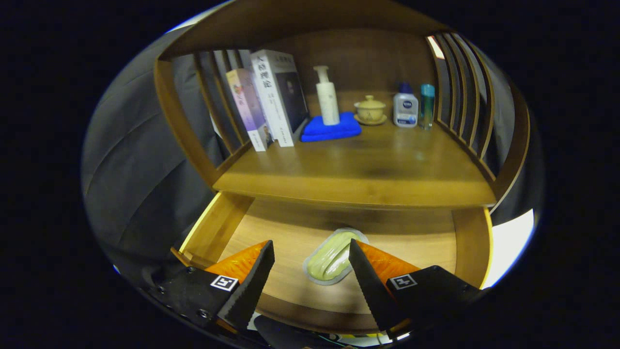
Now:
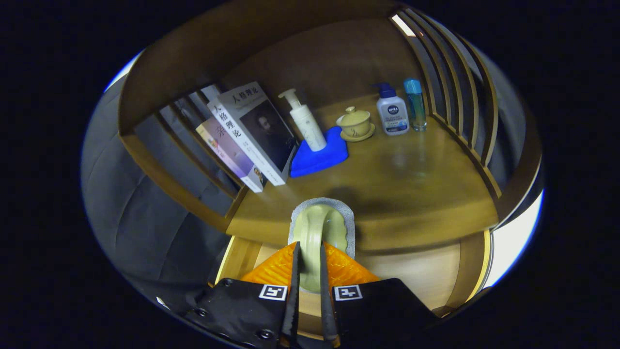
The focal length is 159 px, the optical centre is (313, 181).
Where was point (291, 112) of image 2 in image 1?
[318, 85]
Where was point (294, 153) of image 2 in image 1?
[306, 122]
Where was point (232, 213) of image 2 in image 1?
[225, 166]
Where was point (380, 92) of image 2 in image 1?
[400, 88]
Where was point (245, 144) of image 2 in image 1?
[271, 96]
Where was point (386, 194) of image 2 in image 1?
[396, 164]
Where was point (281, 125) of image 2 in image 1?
[300, 97]
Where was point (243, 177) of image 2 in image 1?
[251, 131]
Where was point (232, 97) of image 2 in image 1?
[274, 56]
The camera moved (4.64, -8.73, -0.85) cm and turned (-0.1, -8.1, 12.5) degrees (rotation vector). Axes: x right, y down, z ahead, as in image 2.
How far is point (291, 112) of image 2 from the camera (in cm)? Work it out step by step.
Match in image 1: (318, 85)
Lens distortion: too large to triangulate
Estimated depth: about 31.4 cm
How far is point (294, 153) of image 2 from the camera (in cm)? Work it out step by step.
Match in image 1: (306, 122)
Lens distortion: too large to triangulate
Estimated depth: about 40.4 cm
